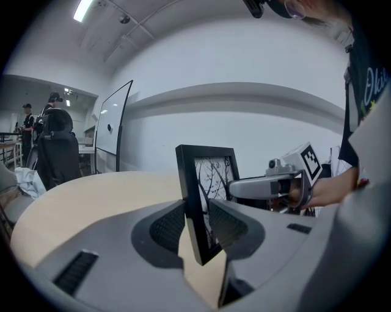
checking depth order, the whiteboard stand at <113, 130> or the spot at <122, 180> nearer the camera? spot at <122, 180>
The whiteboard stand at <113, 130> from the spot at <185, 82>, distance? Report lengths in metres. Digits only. 1.020
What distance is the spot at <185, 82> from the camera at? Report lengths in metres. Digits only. 0.656
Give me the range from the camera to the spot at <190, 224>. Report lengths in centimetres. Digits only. 10.3
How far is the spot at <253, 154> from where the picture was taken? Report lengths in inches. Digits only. 23.5
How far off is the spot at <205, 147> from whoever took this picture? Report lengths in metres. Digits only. 0.135
